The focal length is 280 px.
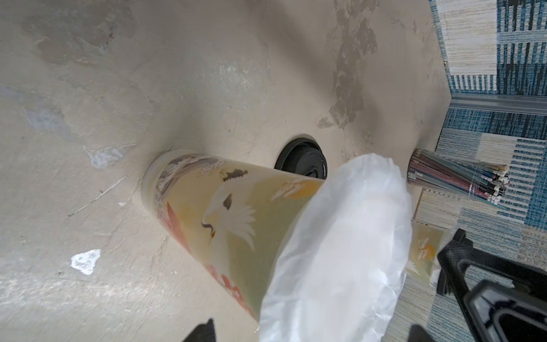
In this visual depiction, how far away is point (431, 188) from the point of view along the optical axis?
616 mm

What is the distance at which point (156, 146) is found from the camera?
9.11 inches

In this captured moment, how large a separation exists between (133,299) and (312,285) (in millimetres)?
194

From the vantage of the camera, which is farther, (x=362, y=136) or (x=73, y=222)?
(x=362, y=136)

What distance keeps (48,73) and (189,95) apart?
83 mm

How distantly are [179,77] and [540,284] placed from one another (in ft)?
0.93

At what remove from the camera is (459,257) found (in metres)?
0.17

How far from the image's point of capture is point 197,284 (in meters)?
0.28

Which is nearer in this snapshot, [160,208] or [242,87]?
[160,208]

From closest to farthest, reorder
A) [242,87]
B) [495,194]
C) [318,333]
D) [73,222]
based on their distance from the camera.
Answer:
[318,333] → [73,222] → [242,87] → [495,194]

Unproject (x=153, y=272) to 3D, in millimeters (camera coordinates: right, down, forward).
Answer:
(-97, 79, 248)

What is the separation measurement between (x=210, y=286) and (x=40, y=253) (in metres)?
0.14

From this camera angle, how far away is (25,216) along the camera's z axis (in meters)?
0.19

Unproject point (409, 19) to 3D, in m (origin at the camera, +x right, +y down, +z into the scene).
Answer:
(0.236, -0.245, 0.470)

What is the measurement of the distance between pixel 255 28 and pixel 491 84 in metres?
0.71

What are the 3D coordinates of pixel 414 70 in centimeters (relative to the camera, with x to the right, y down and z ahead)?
(27.4, -18.3, 52.3)

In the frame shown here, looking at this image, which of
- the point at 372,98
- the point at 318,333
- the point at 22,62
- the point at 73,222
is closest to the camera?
the point at 318,333

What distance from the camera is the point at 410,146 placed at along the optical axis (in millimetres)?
591

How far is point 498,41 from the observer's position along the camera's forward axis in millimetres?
561

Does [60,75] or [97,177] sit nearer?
[60,75]

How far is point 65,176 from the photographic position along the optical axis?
19.8cm

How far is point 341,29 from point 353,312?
0.33 metres

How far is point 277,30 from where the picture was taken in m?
0.29
